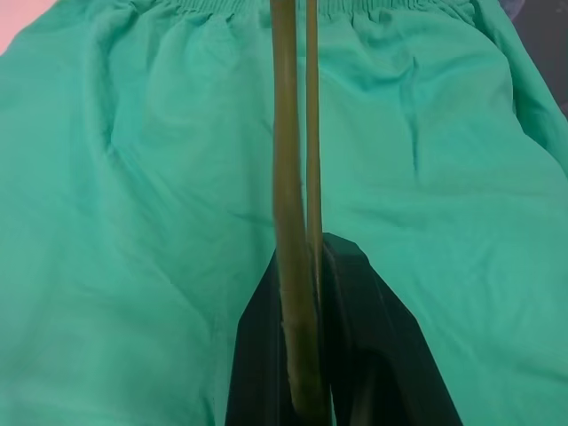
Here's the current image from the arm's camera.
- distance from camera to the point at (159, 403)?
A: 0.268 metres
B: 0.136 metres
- B
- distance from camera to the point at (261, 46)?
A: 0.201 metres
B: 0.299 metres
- A
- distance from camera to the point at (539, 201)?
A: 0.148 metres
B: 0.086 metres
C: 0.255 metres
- A
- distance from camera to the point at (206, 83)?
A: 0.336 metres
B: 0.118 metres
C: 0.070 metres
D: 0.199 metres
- D
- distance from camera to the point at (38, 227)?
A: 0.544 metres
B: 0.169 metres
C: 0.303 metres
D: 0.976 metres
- B
